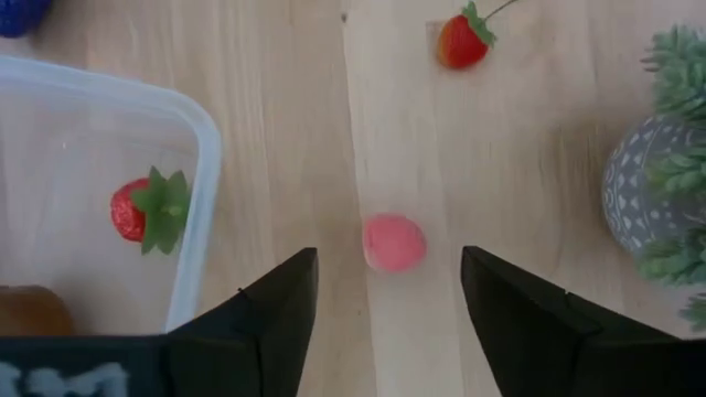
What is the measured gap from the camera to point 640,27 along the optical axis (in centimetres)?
20.4

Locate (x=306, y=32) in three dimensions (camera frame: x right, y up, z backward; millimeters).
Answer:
(-27, 93, -198)

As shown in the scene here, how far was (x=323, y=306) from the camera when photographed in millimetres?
191

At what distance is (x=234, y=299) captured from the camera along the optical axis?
0.233 ft

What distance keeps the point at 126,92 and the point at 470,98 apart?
0.189 m

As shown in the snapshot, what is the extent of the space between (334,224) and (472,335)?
0.096 metres

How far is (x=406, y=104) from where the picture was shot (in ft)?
0.649

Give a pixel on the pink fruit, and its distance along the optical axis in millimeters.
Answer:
(394,242), 169 millimeters

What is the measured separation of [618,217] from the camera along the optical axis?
0.172 metres

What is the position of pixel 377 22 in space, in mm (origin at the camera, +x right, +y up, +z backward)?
(13, 100, -200)

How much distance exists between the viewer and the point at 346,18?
19.9 cm

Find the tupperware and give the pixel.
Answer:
[199, 210]

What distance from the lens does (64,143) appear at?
0.623 ft

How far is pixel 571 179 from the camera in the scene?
7.83 inches

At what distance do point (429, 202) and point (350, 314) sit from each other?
75 millimetres

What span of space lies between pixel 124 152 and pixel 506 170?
8.24 inches

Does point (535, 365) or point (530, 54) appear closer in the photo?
point (535, 365)

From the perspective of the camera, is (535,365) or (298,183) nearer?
(535,365)
